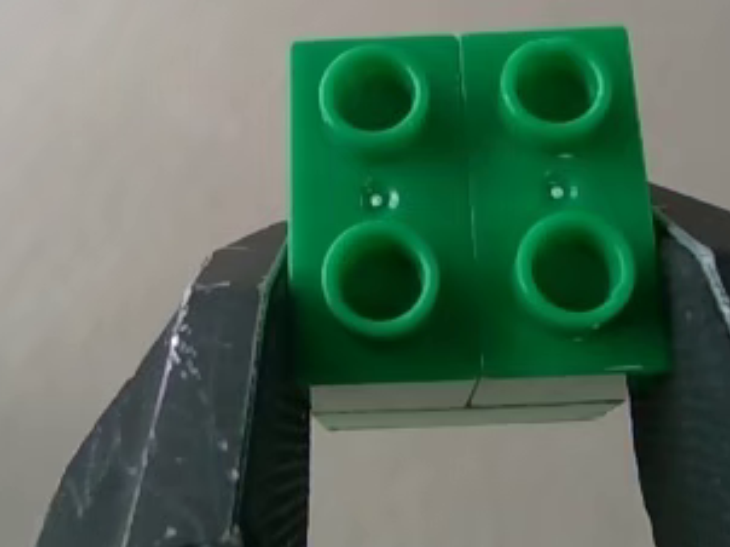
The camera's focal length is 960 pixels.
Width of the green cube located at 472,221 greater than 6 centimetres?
No.
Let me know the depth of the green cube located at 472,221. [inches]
~3.4 inches.
